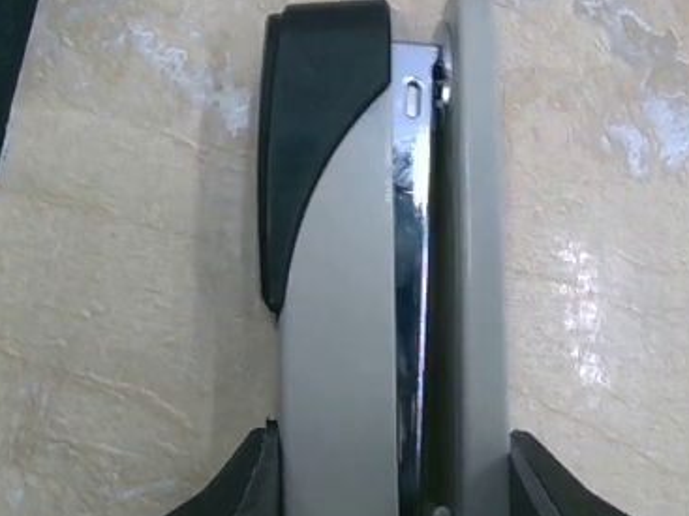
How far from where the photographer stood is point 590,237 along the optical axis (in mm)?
183

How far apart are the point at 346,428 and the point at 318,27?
0.07m

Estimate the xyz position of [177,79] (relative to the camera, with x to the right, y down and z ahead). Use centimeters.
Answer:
(-3.6, -3.9, 18.1)

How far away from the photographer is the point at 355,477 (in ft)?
0.44

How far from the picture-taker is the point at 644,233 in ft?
0.61

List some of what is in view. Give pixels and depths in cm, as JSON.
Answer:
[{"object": "stapler", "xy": [374, 308], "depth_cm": 14.0}]

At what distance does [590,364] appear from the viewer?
175mm

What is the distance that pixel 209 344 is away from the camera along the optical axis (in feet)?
0.55

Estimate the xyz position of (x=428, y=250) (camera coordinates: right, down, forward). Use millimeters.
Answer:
(15, -1, 146)

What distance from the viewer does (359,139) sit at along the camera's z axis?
0.486 feet

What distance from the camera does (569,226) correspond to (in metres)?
0.18

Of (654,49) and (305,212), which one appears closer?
(305,212)

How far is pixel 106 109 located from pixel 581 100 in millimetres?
109

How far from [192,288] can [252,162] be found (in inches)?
1.19

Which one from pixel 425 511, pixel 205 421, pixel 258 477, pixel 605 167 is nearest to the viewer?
pixel 258 477

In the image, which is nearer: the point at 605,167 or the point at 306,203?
the point at 306,203

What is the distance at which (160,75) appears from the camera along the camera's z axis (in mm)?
181
